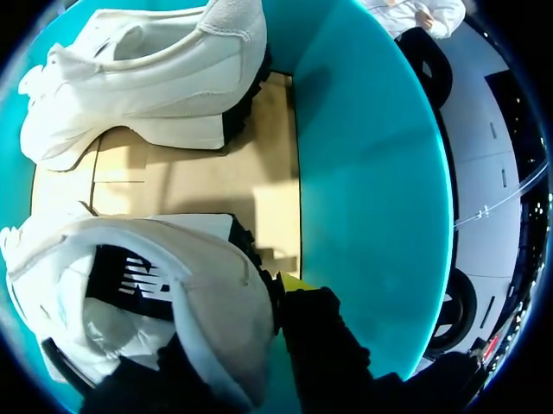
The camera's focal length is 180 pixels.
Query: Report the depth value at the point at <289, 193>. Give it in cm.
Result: ~17.2 cm
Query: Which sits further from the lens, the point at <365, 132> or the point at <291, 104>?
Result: the point at <291, 104>
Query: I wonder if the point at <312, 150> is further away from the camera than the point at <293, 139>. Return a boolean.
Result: false
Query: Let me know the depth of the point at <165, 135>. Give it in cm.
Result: ~12.2 cm
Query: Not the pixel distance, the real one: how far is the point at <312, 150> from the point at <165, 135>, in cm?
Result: ~12.4 cm
